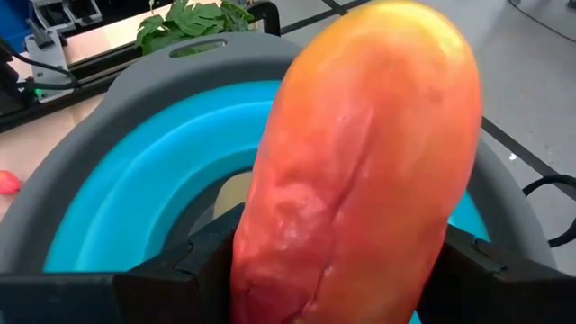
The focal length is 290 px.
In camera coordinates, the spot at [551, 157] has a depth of 137.0 centimetres.
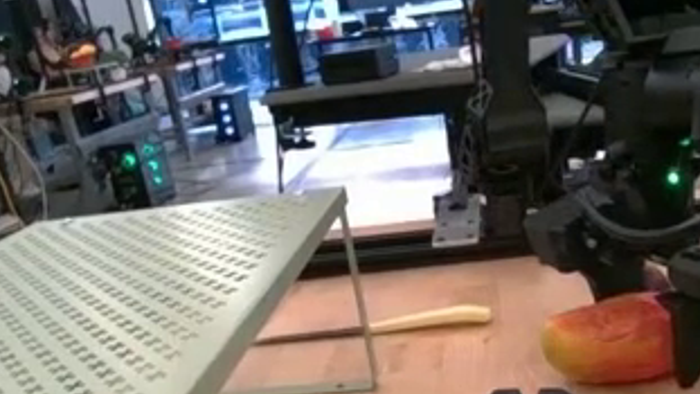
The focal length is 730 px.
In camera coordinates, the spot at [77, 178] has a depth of 438.4 centimetres.
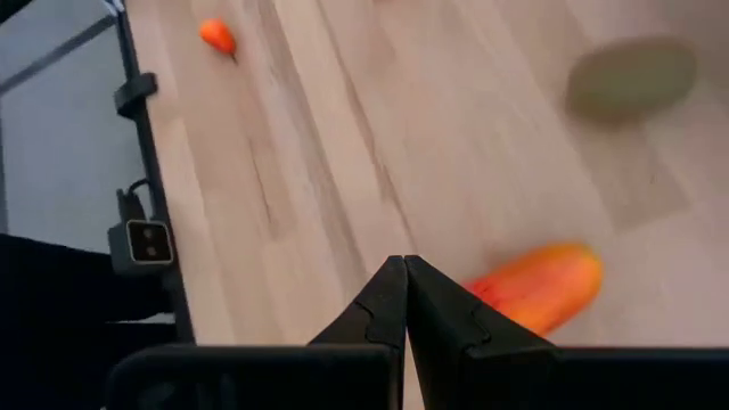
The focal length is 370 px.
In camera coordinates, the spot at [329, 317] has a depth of 31.6 centimetres.
